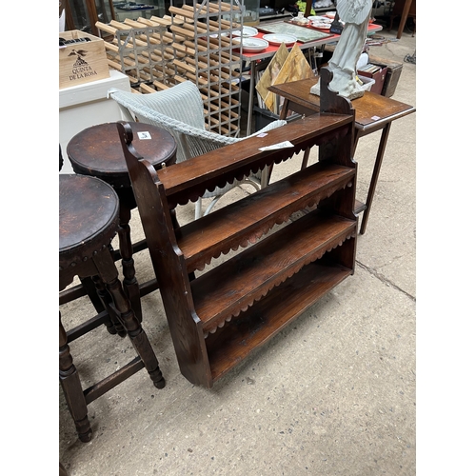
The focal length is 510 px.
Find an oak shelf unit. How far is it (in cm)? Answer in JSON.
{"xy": [252, 238], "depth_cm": 158.3}
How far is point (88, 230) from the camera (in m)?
1.34
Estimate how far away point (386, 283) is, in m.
2.26
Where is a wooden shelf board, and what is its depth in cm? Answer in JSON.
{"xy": [259, 212], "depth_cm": 162.2}
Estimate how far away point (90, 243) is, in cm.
133.6
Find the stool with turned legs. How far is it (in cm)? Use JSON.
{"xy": [113, 172], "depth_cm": 158.2}
